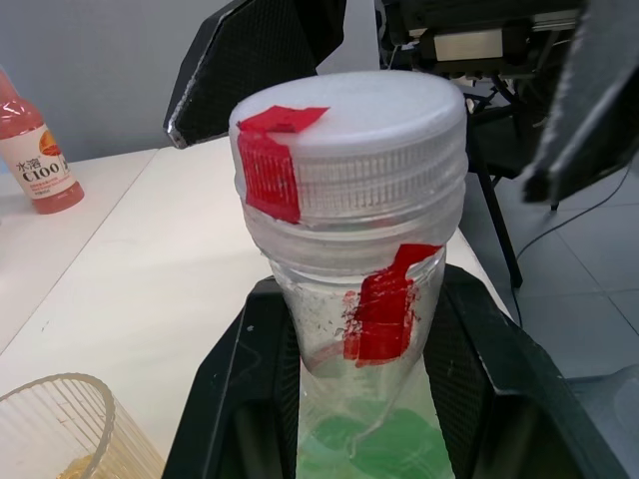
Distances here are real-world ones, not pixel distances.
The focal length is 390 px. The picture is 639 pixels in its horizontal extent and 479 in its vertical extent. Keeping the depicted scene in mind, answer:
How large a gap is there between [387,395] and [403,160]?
5.1cm

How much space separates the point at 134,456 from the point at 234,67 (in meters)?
0.154

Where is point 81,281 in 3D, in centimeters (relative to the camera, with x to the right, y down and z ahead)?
(-23.3, 4.2, 38.3)

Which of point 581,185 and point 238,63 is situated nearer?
point 581,185

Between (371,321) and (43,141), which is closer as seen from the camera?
(371,321)

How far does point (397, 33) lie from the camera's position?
0.119m

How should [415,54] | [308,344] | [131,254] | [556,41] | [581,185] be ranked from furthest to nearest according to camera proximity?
[131,254] > [415,54] > [556,41] > [308,344] > [581,185]

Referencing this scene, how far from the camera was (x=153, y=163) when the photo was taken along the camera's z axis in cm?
61.1

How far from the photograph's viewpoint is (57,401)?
0.555 feet

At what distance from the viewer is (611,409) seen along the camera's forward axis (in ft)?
0.900

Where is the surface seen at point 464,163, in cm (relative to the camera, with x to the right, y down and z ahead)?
(2.2, -1.2, 6.0)

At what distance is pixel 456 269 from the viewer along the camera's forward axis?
76 mm

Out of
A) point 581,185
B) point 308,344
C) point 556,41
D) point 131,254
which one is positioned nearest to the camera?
point 581,185

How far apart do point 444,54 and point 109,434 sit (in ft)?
0.561

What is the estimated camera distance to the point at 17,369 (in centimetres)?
30.0

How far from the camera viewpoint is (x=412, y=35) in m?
0.117

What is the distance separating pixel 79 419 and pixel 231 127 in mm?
175

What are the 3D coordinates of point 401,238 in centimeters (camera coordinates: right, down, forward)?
(1.2, 0.0, 5.7)

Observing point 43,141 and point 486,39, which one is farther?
point 43,141

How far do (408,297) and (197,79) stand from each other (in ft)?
0.185

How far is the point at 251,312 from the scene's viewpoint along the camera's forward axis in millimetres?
69

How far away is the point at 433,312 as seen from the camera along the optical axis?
0.232 ft

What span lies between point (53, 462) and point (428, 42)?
0.227m
